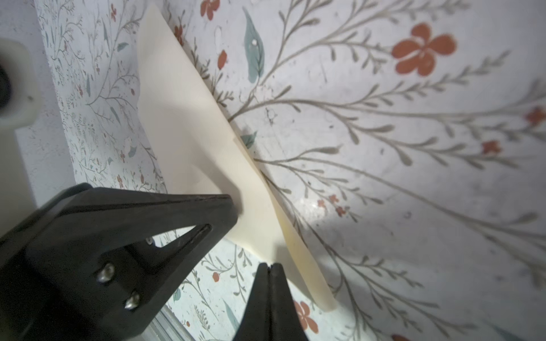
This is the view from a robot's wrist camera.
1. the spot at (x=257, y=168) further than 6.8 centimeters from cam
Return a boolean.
True
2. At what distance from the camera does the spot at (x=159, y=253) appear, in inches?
5
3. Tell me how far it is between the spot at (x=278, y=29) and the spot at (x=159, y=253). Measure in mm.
135
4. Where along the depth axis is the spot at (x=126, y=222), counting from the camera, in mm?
84
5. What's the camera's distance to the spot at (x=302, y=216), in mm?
94
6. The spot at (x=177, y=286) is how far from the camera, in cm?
11
